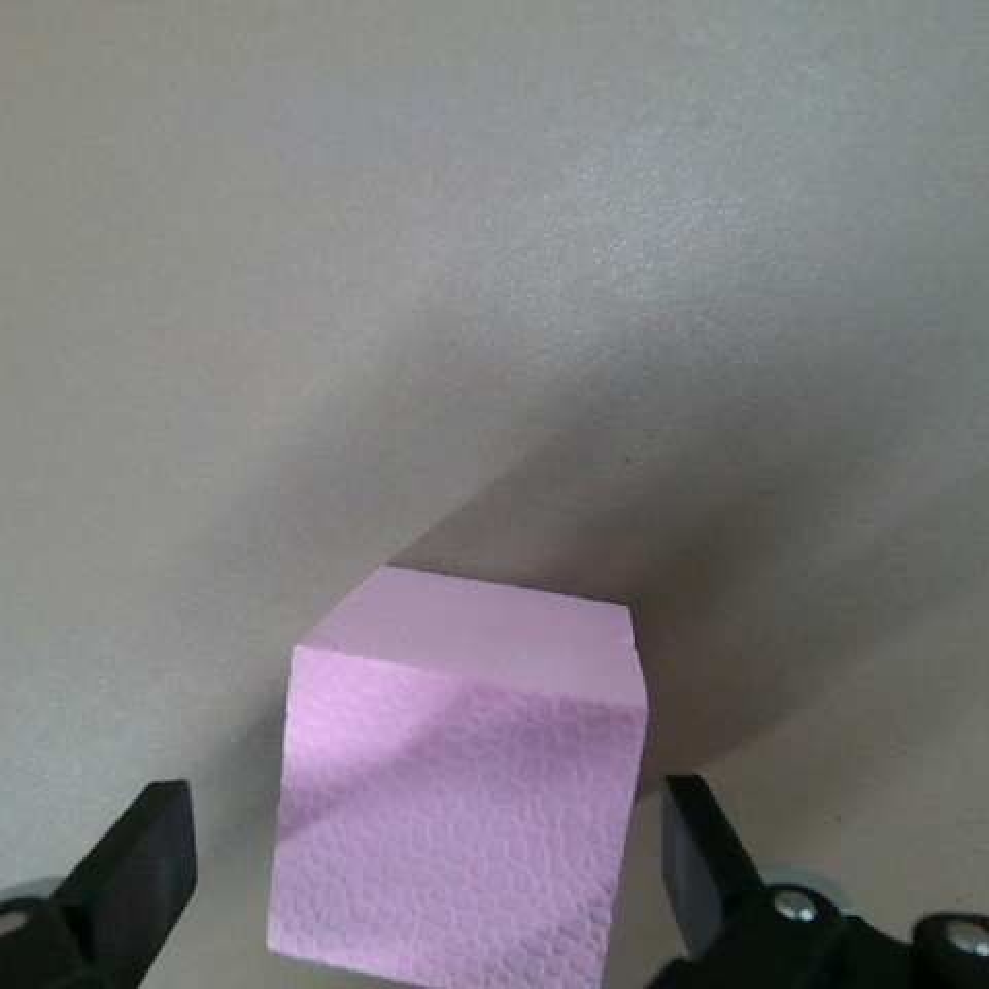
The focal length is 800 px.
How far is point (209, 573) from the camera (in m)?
0.20
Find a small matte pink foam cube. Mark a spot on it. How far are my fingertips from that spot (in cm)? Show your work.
Where the fingertips would meet: at (430, 788), depth ~ 16.4 cm
Small matte pink foam cube: at (466, 715), depth ~ 13.6 cm
Forward = object depth - fingertip depth = 13.6 - 16.4 = -2.8 cm
Right of the fingertips ~ 0.8 cm
Down from the fingertips ~ -2.2 cm
Distance = sqrt(forward**2 + right**2 + down**2) = sqrt((-2.8)**2 + 0.8**2 + (-2.2)**2) = 3.6 cm
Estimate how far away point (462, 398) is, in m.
0.19
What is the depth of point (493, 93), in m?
0.17
